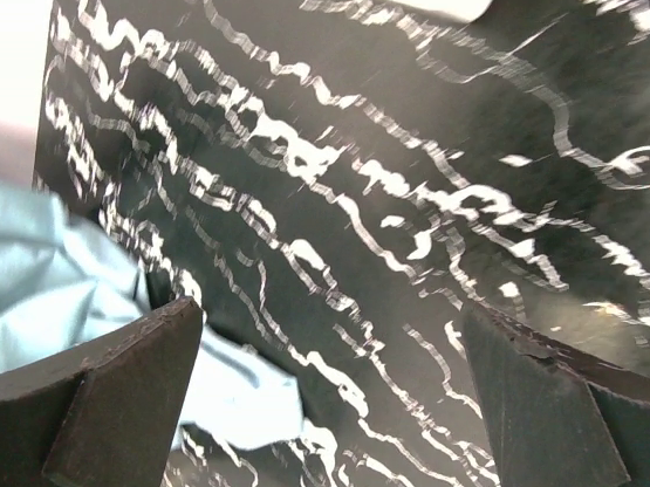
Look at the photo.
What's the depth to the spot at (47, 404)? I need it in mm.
71 millimeters
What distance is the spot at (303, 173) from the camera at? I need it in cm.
27.3 centimeters
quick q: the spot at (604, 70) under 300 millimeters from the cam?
Yes
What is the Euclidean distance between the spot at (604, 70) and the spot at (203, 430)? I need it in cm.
37.9 centimeters
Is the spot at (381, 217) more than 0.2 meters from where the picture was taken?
Yes
